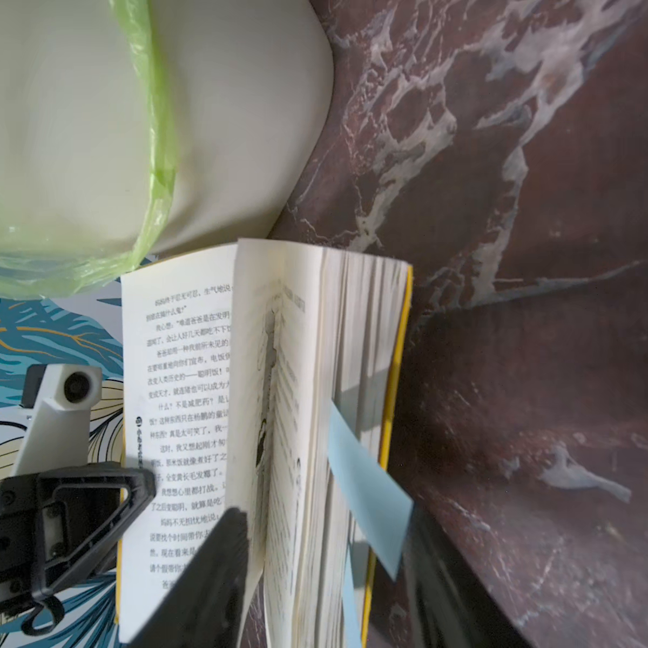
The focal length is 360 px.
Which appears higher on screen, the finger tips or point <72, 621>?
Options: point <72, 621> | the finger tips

the finger tips

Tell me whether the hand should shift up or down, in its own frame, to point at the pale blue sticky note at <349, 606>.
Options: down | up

down

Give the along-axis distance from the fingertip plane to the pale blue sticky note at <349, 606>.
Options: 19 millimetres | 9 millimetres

19 millimetres

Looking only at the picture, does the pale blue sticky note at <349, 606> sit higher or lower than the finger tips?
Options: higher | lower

lower

